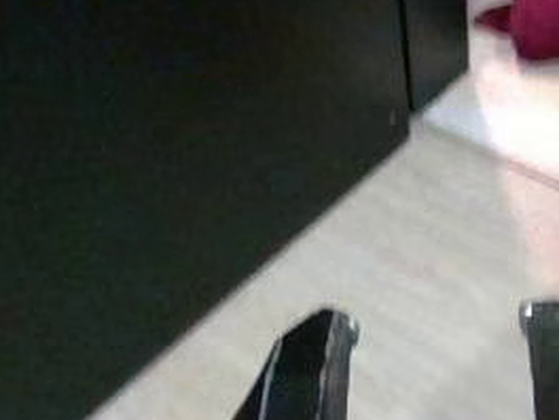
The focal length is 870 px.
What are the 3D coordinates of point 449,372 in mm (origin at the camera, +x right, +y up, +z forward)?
(191, -181, 951)

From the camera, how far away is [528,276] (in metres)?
1.011

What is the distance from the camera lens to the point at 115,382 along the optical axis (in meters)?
1.031

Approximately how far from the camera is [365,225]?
1.129 meters

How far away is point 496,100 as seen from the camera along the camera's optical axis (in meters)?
1.248

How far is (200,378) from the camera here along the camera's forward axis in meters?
1.024

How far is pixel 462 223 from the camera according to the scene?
3.583 ft

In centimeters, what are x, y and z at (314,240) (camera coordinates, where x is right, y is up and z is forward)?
(4.7, -4.0, 113.4)

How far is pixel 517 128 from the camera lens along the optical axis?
119.5 centimetres

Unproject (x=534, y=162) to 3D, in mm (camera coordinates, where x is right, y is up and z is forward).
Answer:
(345, 65, 1142)

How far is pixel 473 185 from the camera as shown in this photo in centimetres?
113.2

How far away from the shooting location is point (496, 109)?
1236 millimetres
